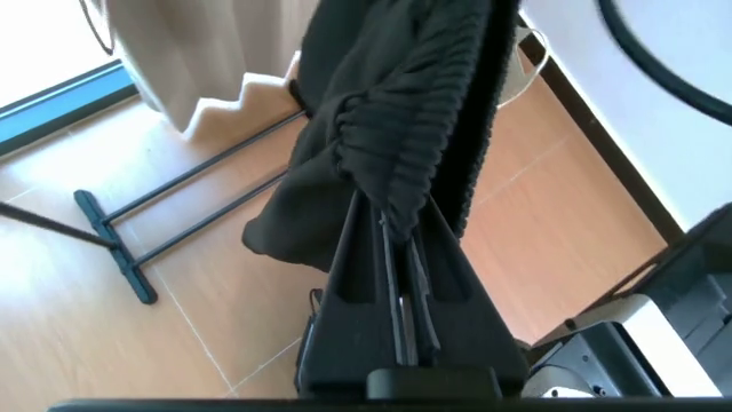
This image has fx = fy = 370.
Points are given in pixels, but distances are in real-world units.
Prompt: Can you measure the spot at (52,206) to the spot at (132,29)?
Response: 26.9 inches

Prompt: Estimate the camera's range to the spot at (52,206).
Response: 44.2 inches

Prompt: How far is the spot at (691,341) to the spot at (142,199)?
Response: 51.9 inches

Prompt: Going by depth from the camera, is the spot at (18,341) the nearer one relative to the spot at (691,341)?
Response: no

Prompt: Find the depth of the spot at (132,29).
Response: 30.7 inches

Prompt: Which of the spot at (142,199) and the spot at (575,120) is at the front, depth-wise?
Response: the spot at (142,199)

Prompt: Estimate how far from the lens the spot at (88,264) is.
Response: 43.8 inches

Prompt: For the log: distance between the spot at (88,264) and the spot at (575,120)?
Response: 74.4 inches

